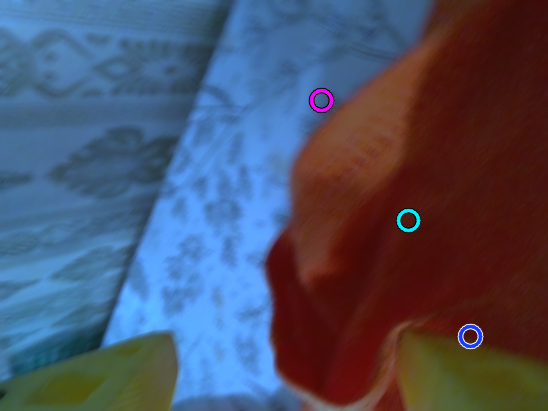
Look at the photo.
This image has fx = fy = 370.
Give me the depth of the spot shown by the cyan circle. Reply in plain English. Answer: The camera is separated from the spot shown by the cyan circle by 9.6 centimeters.
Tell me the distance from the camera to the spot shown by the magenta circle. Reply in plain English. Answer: The z-distance from the camera to the spot shown by the magenta circle is 11.8 centimeters.
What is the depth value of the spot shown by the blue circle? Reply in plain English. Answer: From the lens, the spot shown by the blue circle is about 8.9 centimeters away.
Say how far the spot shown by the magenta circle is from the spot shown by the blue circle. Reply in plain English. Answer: The estimated distance from the spot shown by the blue circle to the spot shown by the magenta circle is 8.0 centimeters.
